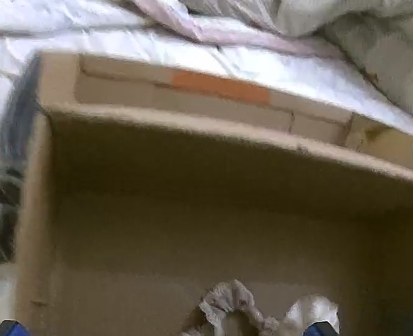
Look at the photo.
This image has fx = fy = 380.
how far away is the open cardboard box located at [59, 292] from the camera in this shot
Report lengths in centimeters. Its depth is about 22.0 centimeters.
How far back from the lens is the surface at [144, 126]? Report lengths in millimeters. About 167 millimeters.
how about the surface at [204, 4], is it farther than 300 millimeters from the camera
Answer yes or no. yes
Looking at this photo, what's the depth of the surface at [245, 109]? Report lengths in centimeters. Somewhere near 36.5 centimeters.
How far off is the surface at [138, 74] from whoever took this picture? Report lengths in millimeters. Somewhere near 333 millimeters.
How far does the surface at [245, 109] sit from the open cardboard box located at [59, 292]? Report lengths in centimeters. The distance is about 23.9 centimeters.
